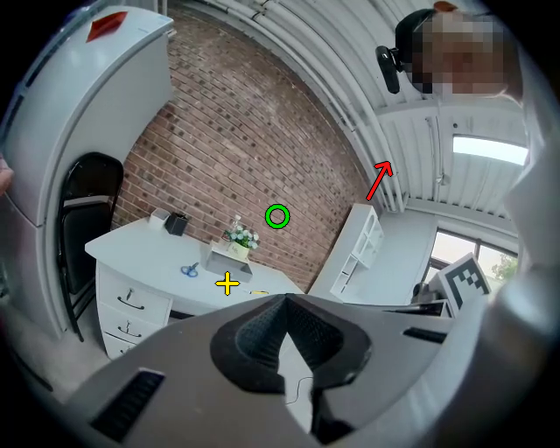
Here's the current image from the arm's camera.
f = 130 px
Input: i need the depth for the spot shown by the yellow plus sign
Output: Approx. 0.559 m
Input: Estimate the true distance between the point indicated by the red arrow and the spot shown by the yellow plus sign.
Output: Approx. 2.265 m
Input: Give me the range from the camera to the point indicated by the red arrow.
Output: Approx. 1.460 m
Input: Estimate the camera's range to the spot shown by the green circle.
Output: Approx. 1.170 m
